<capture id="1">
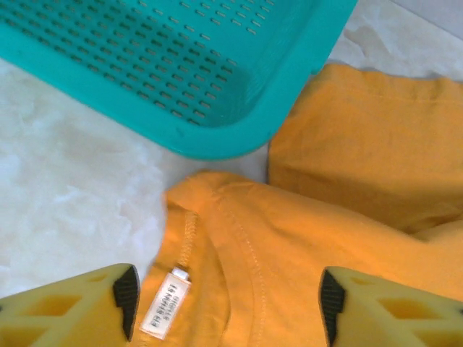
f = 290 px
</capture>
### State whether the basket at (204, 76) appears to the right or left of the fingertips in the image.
Left.

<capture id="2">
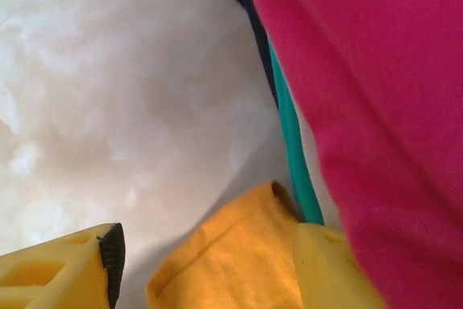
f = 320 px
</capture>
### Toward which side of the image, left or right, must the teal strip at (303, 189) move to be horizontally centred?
Left.

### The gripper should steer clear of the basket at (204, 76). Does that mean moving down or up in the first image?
Down.

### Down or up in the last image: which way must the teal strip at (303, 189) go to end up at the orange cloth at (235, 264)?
Down.

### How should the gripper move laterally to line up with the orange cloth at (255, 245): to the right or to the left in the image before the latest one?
Right.

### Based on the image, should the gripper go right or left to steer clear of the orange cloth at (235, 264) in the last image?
Left.

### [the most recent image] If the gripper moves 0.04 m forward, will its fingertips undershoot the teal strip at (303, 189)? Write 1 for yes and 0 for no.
0

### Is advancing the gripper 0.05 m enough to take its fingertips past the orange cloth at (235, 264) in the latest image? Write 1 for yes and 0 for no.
1

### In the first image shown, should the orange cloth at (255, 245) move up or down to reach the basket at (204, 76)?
Up.

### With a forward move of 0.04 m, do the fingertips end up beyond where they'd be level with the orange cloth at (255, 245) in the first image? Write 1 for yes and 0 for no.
0

